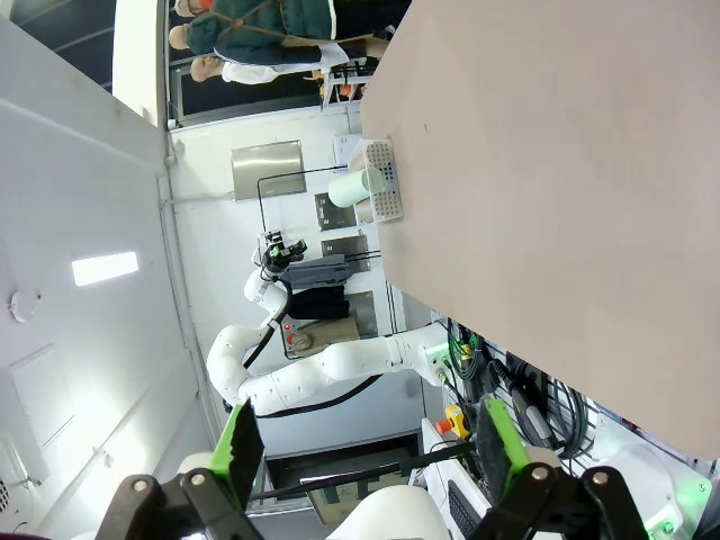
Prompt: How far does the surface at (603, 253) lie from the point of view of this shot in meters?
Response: 0.32 m

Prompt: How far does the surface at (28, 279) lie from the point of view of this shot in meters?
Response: 1.60 m

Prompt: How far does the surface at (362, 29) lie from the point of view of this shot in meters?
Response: 1.90 m

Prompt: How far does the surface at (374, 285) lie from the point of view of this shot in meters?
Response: 4.41 m

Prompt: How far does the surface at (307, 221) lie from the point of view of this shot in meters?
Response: 4.23 m

